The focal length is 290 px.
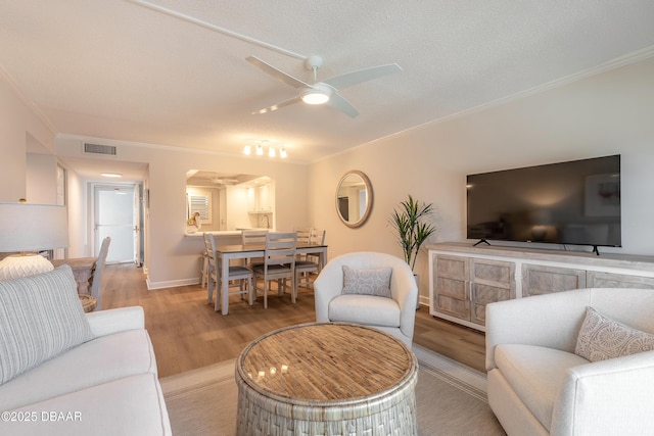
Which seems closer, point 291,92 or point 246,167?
point 291,92

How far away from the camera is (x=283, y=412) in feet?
3.73

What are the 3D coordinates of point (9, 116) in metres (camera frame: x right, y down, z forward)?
(-2.88, -0.92, 2.67)

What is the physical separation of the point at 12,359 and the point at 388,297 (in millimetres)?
2429

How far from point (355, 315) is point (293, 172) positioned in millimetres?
4508

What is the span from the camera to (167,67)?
2428mm

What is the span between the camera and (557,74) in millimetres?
2604

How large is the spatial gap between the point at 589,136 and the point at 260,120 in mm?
3426

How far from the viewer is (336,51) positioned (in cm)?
221

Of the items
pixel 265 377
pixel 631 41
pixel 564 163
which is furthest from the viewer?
pixel 564 163

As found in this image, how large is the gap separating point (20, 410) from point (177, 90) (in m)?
2.66

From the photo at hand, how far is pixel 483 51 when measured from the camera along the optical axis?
7.36 ft

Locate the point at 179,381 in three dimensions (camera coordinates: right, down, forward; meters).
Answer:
(-1.09, 1.20, 2.17)

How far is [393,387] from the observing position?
124 centimetres

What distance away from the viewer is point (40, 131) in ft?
11.7

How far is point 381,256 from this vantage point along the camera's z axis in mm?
3004

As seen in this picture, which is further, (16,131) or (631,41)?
(16,131)

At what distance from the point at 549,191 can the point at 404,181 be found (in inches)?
74.9

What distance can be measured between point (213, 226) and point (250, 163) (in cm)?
350

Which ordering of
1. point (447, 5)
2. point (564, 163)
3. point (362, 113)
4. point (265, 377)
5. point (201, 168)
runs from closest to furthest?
point (265, 377), point (447, 5), point (564, 163), point (362, 113), point (201, 168)

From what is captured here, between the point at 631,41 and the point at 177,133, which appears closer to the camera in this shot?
the point at 631,41

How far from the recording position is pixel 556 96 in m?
2.79

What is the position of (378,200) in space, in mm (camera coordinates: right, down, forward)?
(844, -284, 4820)
